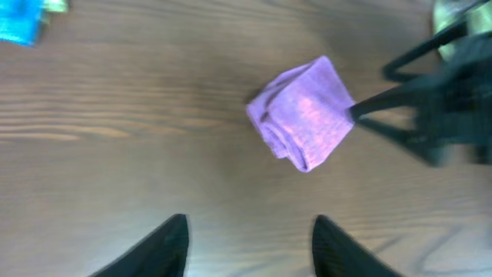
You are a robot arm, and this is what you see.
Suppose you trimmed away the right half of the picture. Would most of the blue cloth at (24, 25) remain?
Yes.
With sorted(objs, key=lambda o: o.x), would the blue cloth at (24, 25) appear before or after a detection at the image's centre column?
Before.
